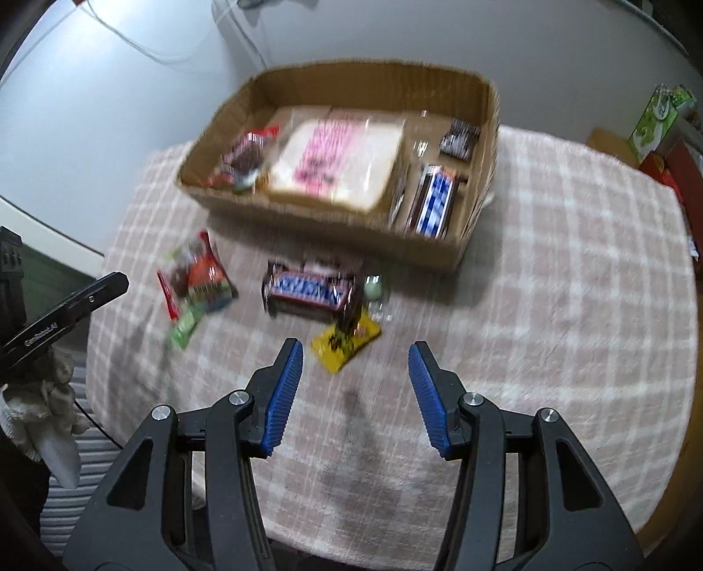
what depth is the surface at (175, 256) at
8.4 inches.
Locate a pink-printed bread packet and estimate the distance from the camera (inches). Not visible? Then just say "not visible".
(338, 158), 7.3 inches
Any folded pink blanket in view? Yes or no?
No.
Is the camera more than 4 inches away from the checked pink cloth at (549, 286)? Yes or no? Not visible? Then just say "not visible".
Yes.
